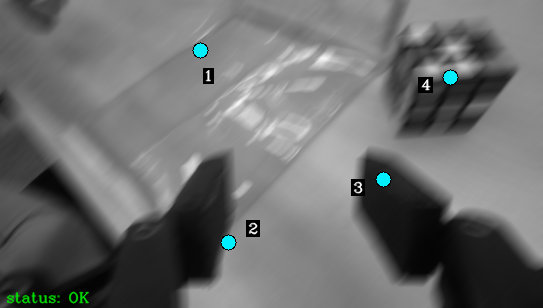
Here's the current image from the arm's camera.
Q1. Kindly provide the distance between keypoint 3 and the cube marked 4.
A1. Roughly 5.4 inches.

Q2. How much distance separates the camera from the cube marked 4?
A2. Roughly 7.0 inches.

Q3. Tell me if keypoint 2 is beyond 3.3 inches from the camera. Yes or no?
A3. Yes.

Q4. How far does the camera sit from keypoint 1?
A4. Roughly 12.4 inches.

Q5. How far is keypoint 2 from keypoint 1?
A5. Roughly 8.7 inches.

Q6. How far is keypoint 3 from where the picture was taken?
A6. Roughly 3.3 inches.

